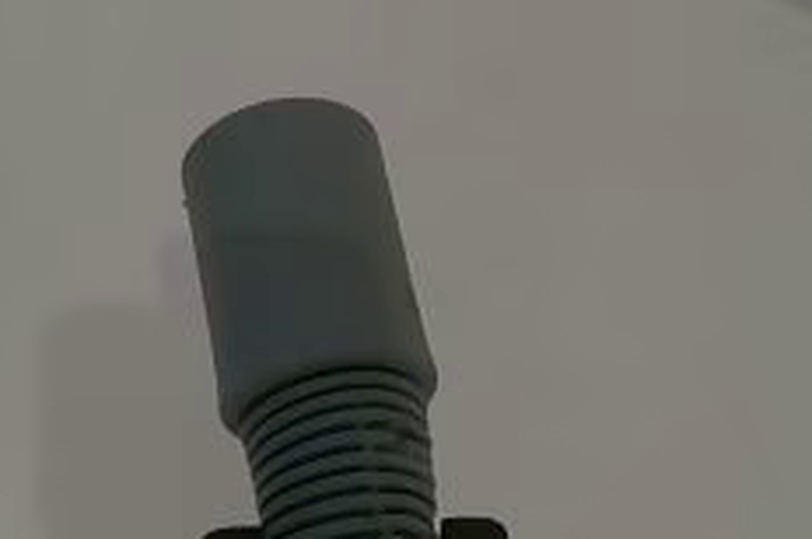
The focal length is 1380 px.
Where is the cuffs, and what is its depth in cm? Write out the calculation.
Pixel: (295, 229)
Opposite edges: (202, 278), (400, 234)
Span in the image = √((400 − 202)² + (278 − 234)²) = 203 px
True span ≈ 2.5 cm
Distance from the camera = focal length × true span / span in the image = 1380 × 2.5 / 203 = 17.0 cm
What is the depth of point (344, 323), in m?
0.165
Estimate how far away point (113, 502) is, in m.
0.272
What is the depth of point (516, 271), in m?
0.314
